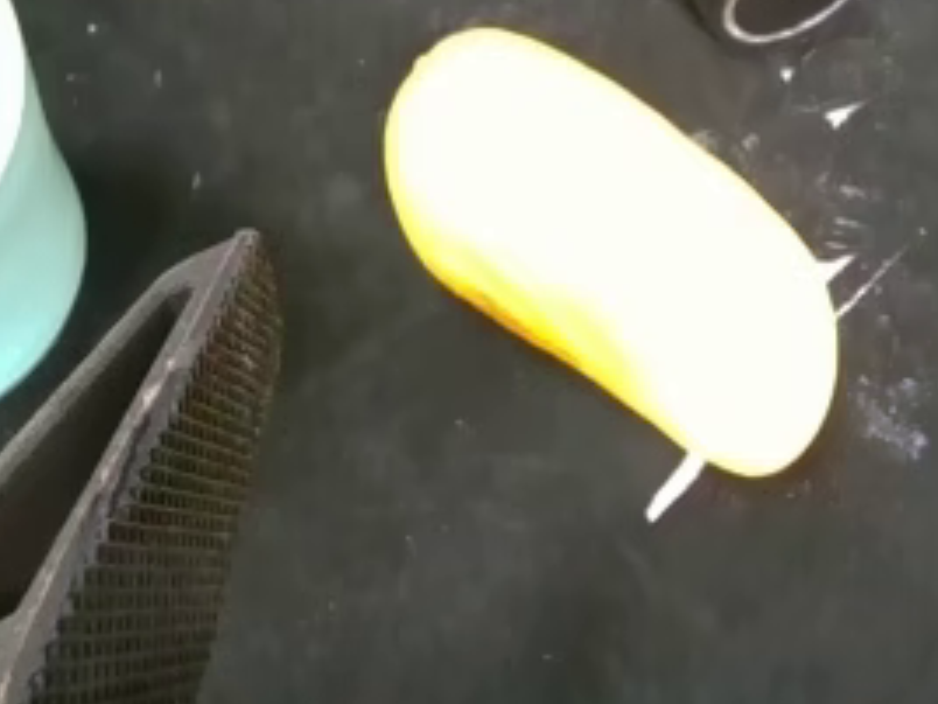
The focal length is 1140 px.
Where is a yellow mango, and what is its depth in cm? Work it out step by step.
Pixel: (603, 239)
Opposite edges: (399, 95), (834, 390)
Size in pixels = √((834 - 399)² + (390 - 95)²) = 526 px
True size ≈ 11.6 cm
Depth = focal length × true size / size in pixels = 1140 × 11.6 / 526 = 25.1 cm
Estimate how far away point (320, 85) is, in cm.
27.8
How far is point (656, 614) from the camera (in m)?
0.260
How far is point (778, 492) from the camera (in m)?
0.277
